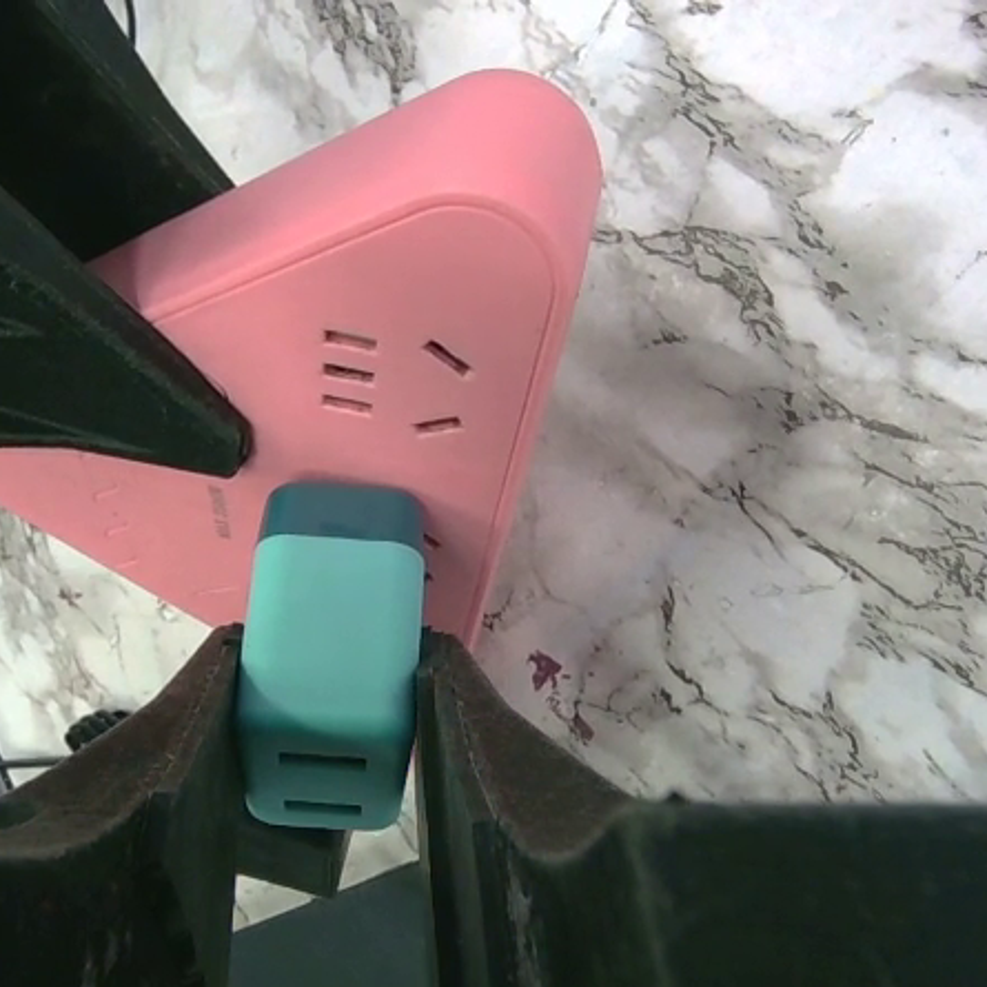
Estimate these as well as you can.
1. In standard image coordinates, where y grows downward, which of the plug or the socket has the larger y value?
The plug
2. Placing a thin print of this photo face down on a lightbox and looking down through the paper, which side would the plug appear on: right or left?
Right
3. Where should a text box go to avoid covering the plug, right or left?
Right
